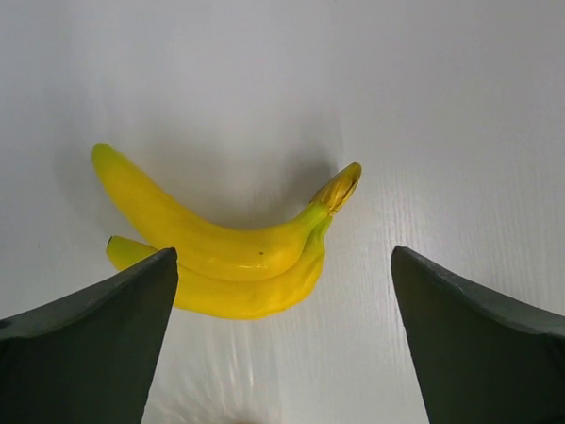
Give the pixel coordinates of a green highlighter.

Not in this picture

Locate the bananas and estimate the distance from the camera (millimetres).

(x=209, y=242), 235 mm

